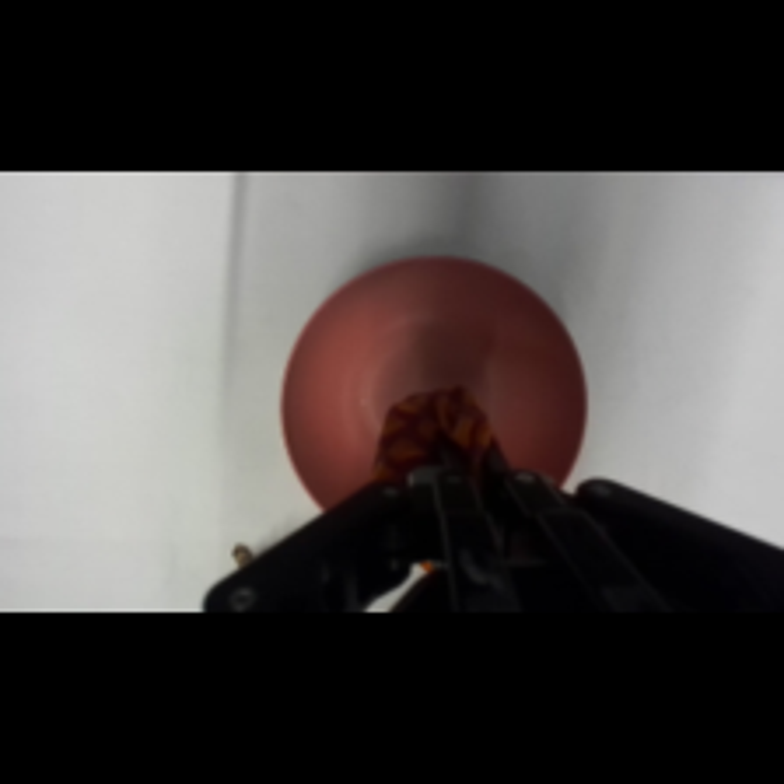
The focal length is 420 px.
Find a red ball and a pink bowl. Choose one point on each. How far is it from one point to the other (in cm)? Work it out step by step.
Red ball: at (439, 320), depth ≈ 28.0 cm
Pink bowl: at (351, 376), depth ≈ 28.9 cm
Gap across the image ≈ 6.9 cm
Depth gap = 28.9 - 28.0 = 0.9 cm
Straight-line distance = √(gap across the image² + depth gap²) = √(6.9² + 0.9²) = 7.0 cm
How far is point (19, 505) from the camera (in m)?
0.324
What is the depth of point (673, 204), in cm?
27.5
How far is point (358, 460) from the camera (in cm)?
29.0
